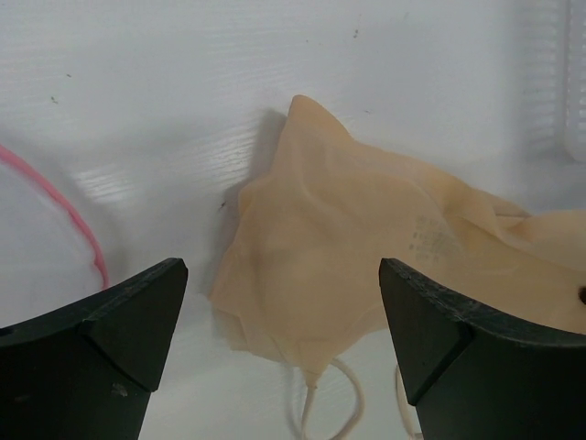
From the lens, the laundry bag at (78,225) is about 0.185 metres away.
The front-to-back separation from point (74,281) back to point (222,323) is 0.035 metres.
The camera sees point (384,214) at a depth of 0.224 metres.
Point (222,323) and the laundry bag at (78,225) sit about 0.098 metres from each other.
